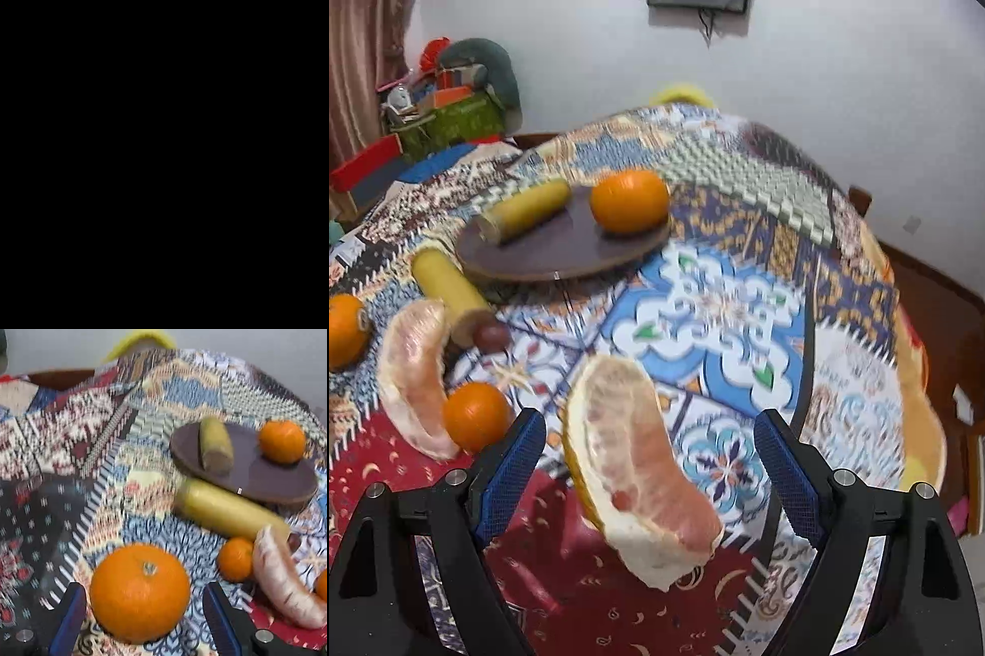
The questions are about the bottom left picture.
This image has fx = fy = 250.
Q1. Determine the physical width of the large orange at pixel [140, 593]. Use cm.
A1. Roughly 5.9 centimetres.

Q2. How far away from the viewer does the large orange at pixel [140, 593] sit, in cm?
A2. Roughly 13.2 centimetres.

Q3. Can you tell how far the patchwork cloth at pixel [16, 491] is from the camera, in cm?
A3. Roughly 23.5 centimetres.

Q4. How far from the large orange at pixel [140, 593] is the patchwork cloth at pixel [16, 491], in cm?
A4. Roughly 18.3 centimetres.

